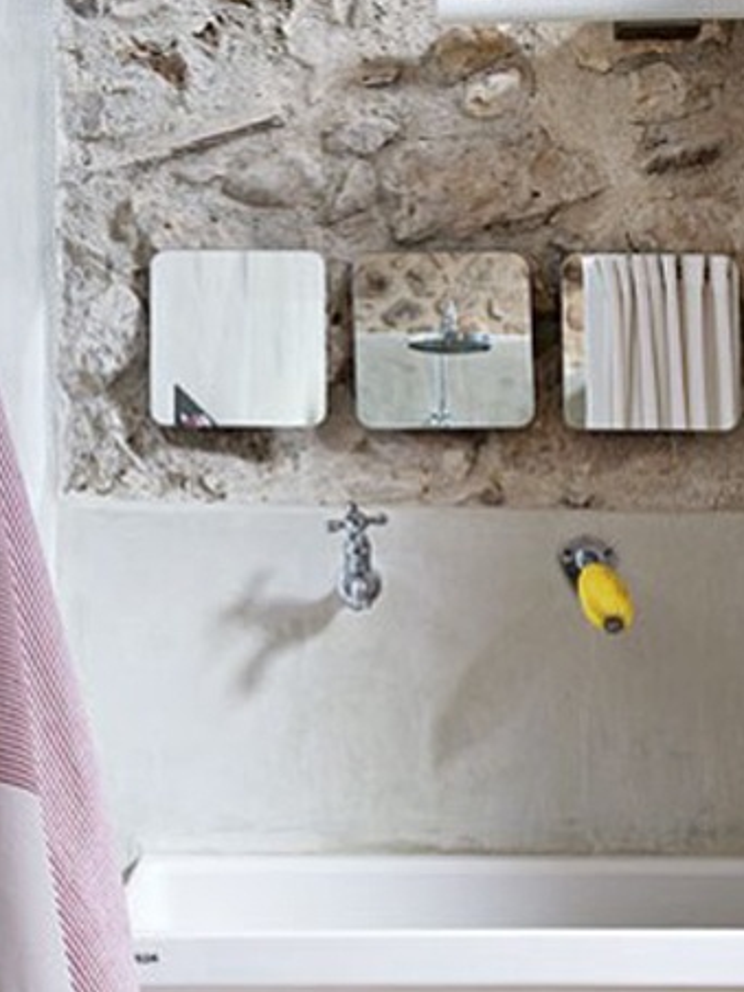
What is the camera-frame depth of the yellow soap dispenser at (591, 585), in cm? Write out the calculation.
Edges: (576, 538), (622, 632)
True span parallel to the image plane ≈ 11.4 cm
Apparent span = √((622 − 576)² + (632 − 538)²) = 105 px
Focal length ≈ 1790 px
Distance = focal length × true span ÷ apparent span = 1790 × 11.4 ÷ 105 = 194.3 cm
